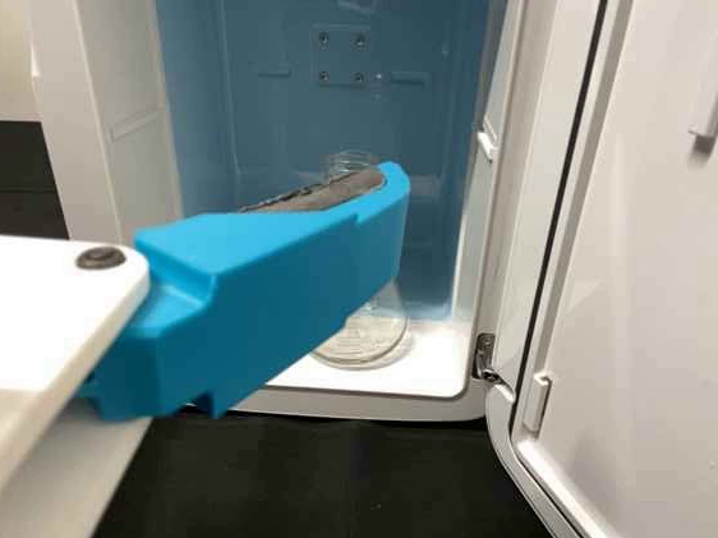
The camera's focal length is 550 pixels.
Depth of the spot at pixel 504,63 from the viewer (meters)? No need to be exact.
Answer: Approximately 0.28 meters.
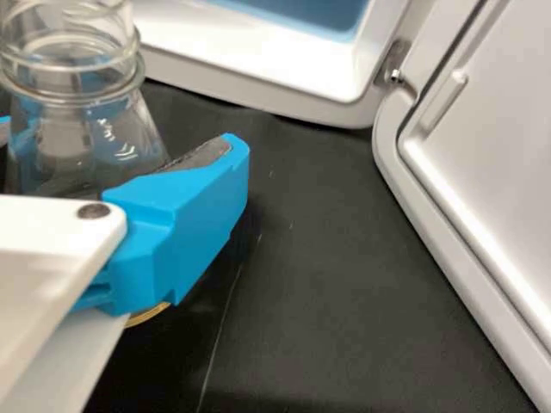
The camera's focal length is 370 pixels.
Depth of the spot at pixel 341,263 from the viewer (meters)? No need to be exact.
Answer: Approximately 0.21 meters.
